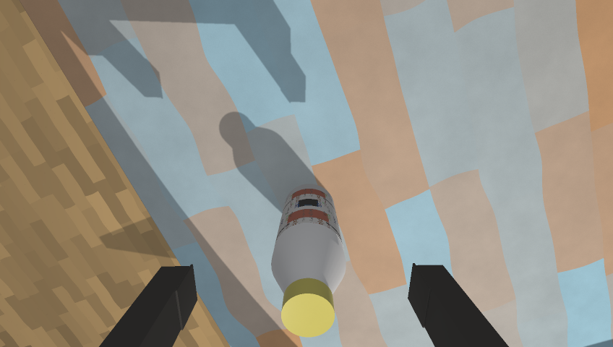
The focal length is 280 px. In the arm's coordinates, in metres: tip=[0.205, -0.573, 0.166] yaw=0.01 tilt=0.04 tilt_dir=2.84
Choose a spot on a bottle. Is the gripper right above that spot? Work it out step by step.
Bottle: at (309, 260)
Spot straight below the gripper: (307, 181)
Offset right in the image: about 0.003 m
Offset up in the image: about -0.012 m
Image right, in the arm's axes = (cos(yaw), sin(yaw)) = (cos(0.01), sin(0.01)) = (1.000, 0.010)
Image up, in the arm's axes = (-sin(yaw), cos(yaw)) = (-0.010, 1.000)
Move = offset right * image right + offset up * image up = 0.003 * (1.000, 0.010) + (-0.012) * (-0.010, 1.000) = (0.003, -0.012) m
New position = tip + move = (0.205, -0.573) + (0.003, -0.012) = (0.208, -0.585) m
Length of the move = sqrt(0.003^2 + (-0.012)^2) = 0.012 m
Lined up (within 0.02 m)? 0.012 < 0.02, so yes
